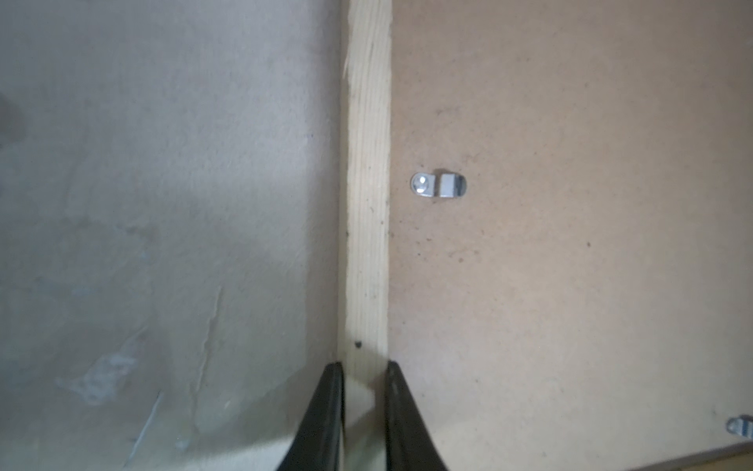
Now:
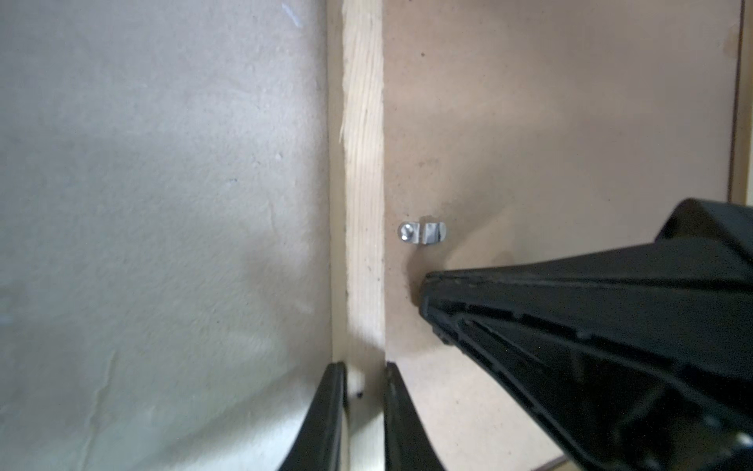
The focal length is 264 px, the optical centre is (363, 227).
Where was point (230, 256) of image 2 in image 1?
[310, 209]
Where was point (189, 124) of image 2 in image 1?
[274, 90]
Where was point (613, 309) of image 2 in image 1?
moved
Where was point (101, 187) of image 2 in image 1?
[208, 149]
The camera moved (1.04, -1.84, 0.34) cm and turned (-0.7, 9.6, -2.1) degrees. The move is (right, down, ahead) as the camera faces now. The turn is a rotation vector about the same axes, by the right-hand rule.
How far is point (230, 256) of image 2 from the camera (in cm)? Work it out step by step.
Match in image 1: (310, 209)
Lens distortion: small
With the camera's turn undone = (310, 209) rotated by (0.7, -9.6, 2.1) degrees = (263, 202)
Shift in y = 202 - 256 = -54 px
Pixels from centre = 202 - 227 = -25 px
Depth = (focal length * move down - pixels from centre * move ahead) / shift = (264 * (-1.84) - (-25) * 0.34) / (-54) = (-485.76 - (-8.5)) / (-54) = -477.26 / (-54) = 8.8 cm
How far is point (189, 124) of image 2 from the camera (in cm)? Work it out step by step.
Match in image 1: (274, 90)
Lens distortion: small, but non-square pixels can throw off triangulation
Depth ≈ 8.7 cm
